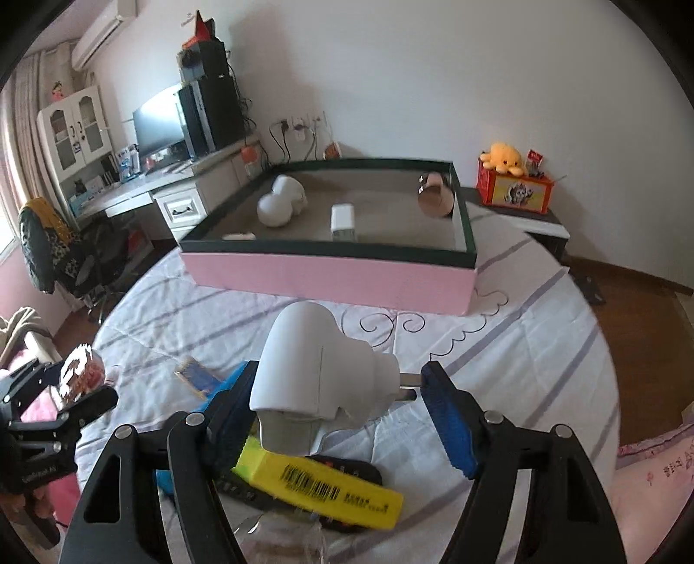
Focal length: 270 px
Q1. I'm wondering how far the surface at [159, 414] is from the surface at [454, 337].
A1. 23.3 centimetres

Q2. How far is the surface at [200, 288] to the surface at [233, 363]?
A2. 12.1 centimetres

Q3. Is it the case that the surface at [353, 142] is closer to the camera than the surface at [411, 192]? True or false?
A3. False

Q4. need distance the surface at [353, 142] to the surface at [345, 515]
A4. 132.3 centimetres

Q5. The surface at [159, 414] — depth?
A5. 15.7 centimetres

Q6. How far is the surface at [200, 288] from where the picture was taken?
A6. 26.6 centimetres

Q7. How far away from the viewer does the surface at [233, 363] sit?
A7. 19.0 centimetres

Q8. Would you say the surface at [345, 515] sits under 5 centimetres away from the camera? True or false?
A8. False

